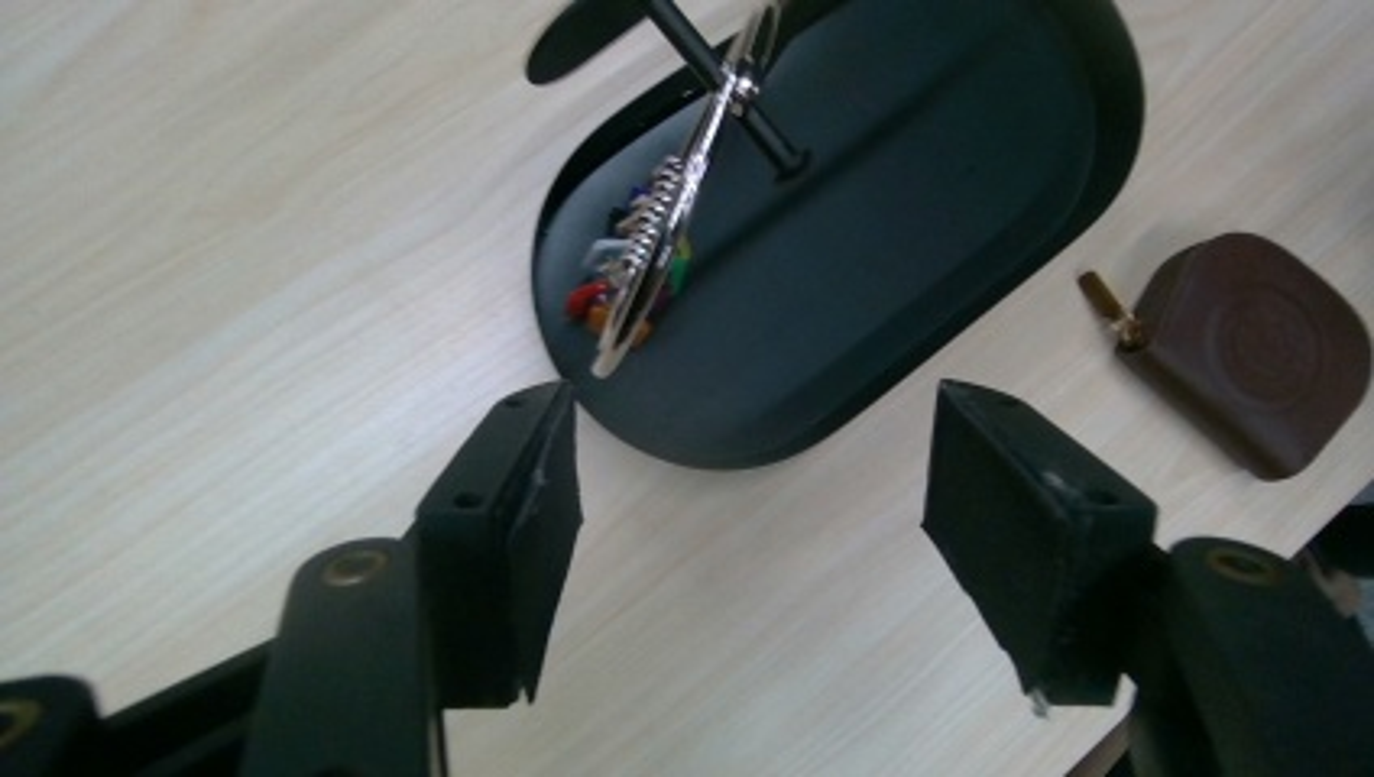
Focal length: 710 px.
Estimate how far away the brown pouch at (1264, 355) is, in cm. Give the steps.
Actual size ≈ 10.8 cm
Opposite edges: (1161, 266), (1342, 423)
Size in pixels = √((1342 − 1161)² + (423 − 266)²) = 240 px
Depth = focal length × actual size ÷ size in pixels = 710 × 10.8 ÷ 240 = 32.0 cm
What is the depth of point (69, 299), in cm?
26.5
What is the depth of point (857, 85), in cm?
31.7
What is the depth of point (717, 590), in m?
0.302
